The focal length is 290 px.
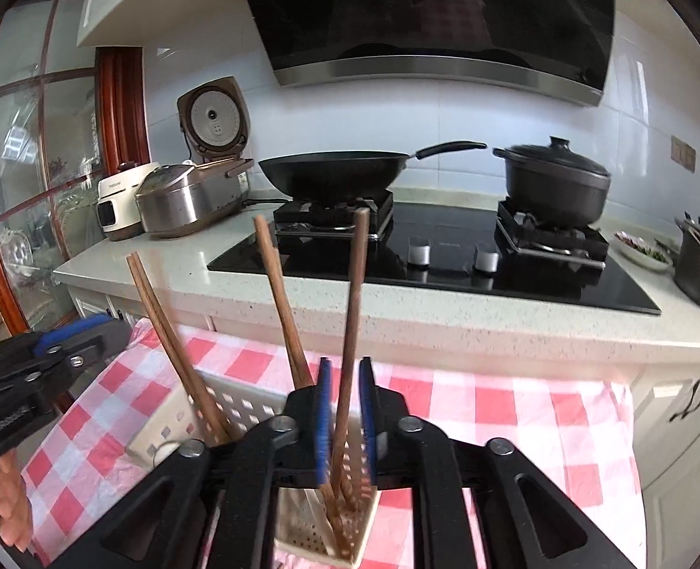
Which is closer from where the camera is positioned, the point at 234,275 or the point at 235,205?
the point at 234,275

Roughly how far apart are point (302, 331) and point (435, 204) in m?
0.553

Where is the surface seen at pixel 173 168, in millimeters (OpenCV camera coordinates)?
(-441, -298, 601)

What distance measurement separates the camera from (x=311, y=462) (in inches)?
2.62

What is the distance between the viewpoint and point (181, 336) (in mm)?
457

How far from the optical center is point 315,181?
0.497m

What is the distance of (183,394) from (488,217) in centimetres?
71.9

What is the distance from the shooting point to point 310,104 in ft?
2.539

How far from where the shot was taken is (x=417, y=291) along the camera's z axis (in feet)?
1.231

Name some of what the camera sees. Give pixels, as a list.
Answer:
- brown chopstick [354, 325]

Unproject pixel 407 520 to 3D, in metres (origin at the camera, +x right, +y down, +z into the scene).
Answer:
(0.055, 0.215, 0.201)

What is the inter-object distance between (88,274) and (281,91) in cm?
78.1

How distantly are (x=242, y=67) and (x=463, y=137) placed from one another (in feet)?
2.462

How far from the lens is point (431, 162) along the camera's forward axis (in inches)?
30.81

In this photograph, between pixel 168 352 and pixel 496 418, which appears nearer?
pixel 168 352

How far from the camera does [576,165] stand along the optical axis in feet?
1.159

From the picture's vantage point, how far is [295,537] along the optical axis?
18.4 centimetres

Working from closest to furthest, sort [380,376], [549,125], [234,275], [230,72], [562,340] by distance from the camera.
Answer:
[562,340]
[380,376]
[234,275]
[549,125]
[230,72]
